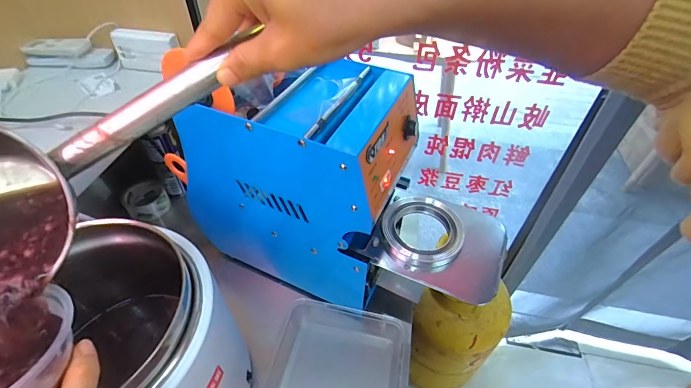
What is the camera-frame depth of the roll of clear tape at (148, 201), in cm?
82.5
